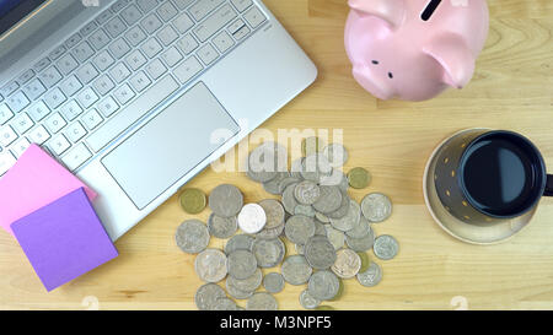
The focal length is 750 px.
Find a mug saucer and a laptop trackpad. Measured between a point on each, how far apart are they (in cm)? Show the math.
Mug saucer: pixel (460, 225), depth ≈ 68.6 cm
Laptop trackpad: pixel (168, 145), depth ≈ 69.3 cm
Gap across the image ≈ 27.6 cm
Depth gap = 69.3 − 68.6 = 0.7 cm
Total distance = √(gap across the image² + depth gap²) = √(27.6² + 0.7²) = 27.6 cm
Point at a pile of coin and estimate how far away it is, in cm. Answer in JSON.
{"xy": [294, 221], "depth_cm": 70.3}
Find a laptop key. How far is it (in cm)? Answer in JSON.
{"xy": [132, 113], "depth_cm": 69.1}
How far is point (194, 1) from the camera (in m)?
0.696
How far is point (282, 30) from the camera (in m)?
0.702
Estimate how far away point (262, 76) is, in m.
0.698
